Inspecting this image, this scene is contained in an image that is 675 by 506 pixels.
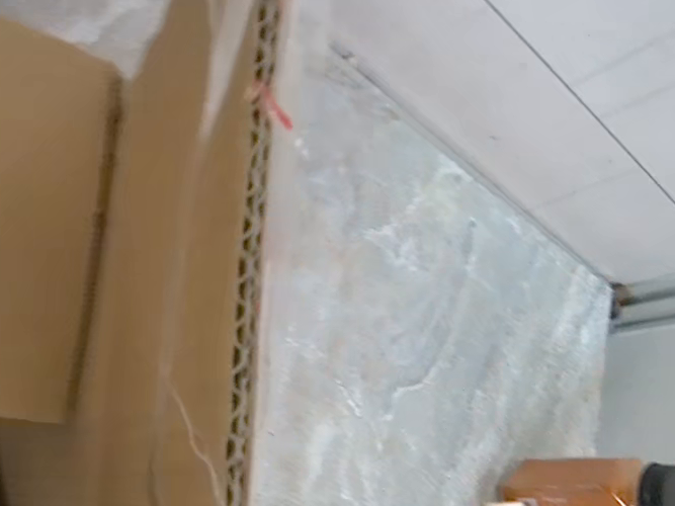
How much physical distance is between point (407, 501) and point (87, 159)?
328 millimetres

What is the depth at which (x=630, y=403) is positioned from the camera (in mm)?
680

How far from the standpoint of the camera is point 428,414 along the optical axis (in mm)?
473

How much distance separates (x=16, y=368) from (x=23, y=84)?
0.229 ft

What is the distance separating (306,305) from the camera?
1.373ft

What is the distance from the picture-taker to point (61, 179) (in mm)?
182

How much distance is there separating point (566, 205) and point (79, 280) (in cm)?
50.5

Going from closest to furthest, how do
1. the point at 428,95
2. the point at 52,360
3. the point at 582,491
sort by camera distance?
the point at 52,360
the point at 582,491
the point at 428,95

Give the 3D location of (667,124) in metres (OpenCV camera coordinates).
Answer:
(0.209, -0.070, 0.542)

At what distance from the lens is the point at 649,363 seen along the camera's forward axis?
0.688 m

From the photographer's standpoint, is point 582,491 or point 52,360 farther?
point 582,491

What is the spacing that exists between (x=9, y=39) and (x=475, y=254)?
0.412 metres

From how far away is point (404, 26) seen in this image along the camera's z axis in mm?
498

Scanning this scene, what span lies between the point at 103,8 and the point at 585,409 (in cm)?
46.7

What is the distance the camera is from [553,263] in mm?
614

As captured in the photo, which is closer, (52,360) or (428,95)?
(52,360)

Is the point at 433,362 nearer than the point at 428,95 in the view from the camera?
Yes

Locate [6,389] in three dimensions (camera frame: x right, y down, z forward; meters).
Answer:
(-0.084, 0.031, 0.158)

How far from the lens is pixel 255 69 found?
10.3 centimetres

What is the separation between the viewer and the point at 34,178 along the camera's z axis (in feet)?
0.578

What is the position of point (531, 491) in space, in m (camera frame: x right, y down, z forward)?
(0.130, 0.156, 0.486)

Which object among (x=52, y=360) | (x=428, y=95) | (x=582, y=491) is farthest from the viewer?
(x=428, y=95)

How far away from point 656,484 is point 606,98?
0.780 ft
